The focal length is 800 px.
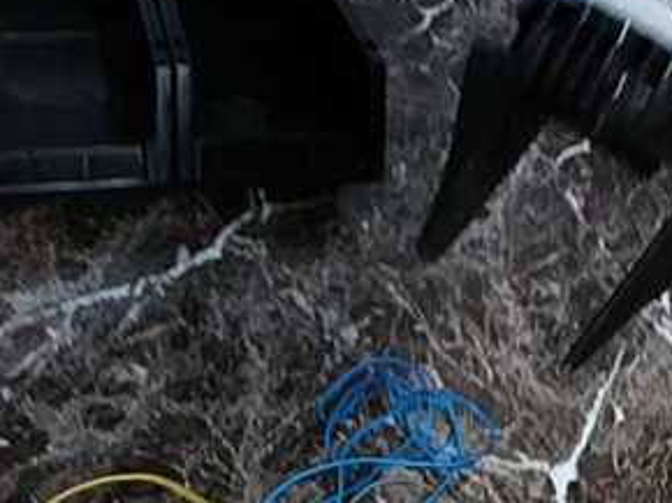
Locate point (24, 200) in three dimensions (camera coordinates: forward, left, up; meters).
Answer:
(0.380, 0.157, 0.023)

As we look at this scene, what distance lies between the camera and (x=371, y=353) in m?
0.41

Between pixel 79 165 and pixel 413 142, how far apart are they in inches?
8.96

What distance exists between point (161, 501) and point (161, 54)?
0.22 m

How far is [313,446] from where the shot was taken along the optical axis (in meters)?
0.37

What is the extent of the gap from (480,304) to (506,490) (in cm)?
11.3

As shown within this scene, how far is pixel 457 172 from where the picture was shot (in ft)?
0.86

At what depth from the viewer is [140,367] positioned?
368 mm

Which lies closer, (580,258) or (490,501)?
(490,501)

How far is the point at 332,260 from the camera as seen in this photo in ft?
1.44

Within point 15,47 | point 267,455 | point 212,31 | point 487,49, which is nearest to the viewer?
point 487,49

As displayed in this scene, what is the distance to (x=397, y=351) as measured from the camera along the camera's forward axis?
412mm

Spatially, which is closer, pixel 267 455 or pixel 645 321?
pixel 267 455

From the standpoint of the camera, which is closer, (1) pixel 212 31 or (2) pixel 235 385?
(2) pixel 235 385

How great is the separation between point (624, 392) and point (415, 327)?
12.7 cm

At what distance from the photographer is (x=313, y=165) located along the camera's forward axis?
0.43 meters

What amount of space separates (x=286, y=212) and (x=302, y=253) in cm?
3.0

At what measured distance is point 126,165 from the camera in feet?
1.29

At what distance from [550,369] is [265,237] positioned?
174mm

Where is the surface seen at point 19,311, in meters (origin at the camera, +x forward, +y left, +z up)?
(0.368, 0.154, -0.032)

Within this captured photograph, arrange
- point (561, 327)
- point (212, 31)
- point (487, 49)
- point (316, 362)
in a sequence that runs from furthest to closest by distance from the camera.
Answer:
point (212, 31) > point (561, 327) > point (316, 362) > point (487, 49)

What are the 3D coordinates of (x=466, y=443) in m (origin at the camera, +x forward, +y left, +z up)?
(0.385, -0.064, -0.096)

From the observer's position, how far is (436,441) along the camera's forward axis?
0.38m
